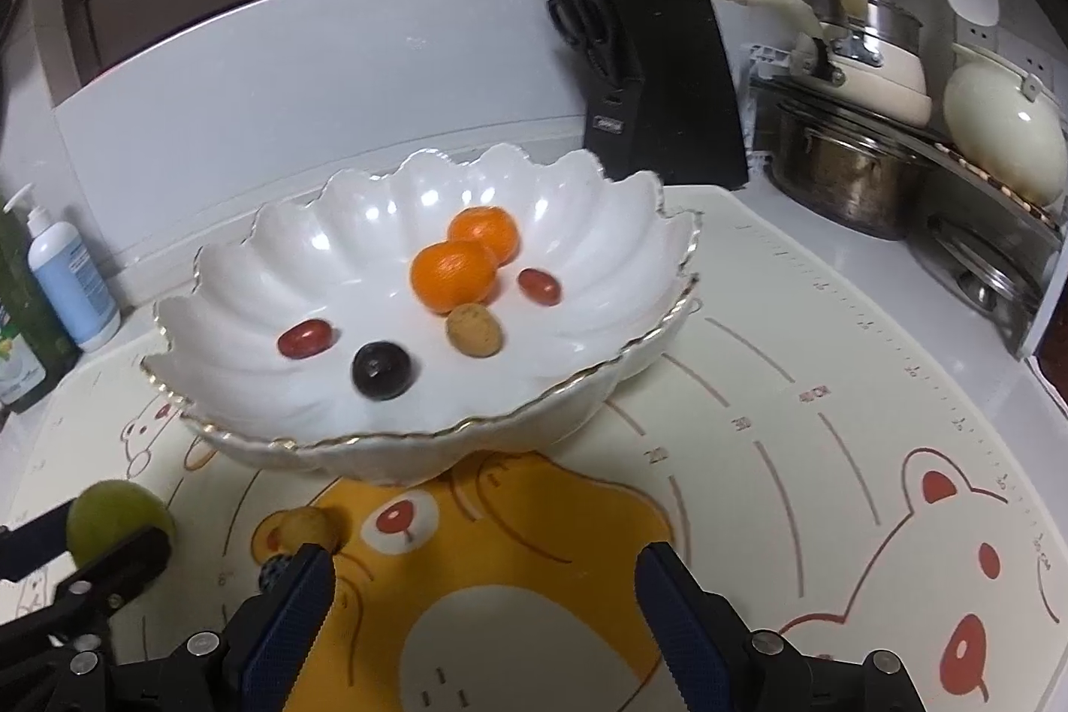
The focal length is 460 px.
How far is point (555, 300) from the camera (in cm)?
25.0
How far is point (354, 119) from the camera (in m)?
0.356
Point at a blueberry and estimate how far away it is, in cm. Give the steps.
Pixel: (383, 375)
Edges: (351, 370), (412, 370)
Apparent size = 412 - 351 = 61 px
Actual size ~ 2.9 cm
Depth = focal length * actual size / apparent size = 460 * 2.9 / 61 = 21.9 cm
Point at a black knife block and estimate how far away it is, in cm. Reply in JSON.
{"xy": [671, 120], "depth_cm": 32.0}
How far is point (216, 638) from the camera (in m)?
0.072
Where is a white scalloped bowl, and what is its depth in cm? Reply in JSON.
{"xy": [333, 259], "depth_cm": 30.5}
